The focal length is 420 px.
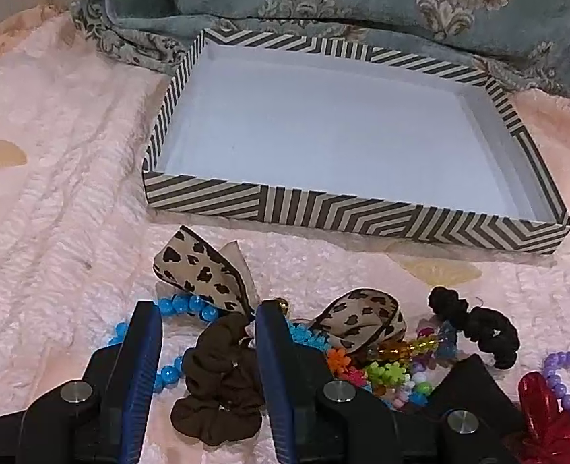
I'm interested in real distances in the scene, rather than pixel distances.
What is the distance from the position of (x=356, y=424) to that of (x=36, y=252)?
236 millimetres

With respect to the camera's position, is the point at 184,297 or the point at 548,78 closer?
the point at 184,297

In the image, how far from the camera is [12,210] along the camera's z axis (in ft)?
0.856

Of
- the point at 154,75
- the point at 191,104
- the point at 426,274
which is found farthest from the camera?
the point at 154,75

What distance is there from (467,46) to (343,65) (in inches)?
7.12

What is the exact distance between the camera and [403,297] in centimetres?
25.8

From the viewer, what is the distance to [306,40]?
0.394 m

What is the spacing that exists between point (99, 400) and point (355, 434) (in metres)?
0.049

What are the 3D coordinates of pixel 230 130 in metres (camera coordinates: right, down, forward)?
(-0.045, -0.084, 0.334)

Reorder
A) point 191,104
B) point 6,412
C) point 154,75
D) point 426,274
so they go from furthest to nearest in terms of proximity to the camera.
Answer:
1. point 154,75
2. point 191,104
3. point 426,274
4. point 6,412

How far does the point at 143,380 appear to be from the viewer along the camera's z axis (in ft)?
0.278

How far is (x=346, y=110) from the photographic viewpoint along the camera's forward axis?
1.227 ft

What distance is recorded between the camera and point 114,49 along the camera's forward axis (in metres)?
0.400

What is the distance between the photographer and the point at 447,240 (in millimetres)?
283

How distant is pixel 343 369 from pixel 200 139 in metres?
0.215

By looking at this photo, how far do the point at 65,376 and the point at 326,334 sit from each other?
0.454 feet

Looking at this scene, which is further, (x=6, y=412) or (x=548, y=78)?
(x=548, y=78)

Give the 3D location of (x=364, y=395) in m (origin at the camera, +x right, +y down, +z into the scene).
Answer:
(0.017, 0.034, 0.080)

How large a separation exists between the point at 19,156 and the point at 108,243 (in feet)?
0.500

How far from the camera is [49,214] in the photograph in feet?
0.851

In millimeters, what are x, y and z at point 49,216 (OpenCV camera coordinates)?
(-165, -9, 258)

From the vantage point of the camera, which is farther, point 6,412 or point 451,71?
point 451,71

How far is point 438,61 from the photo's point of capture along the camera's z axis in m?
0.403
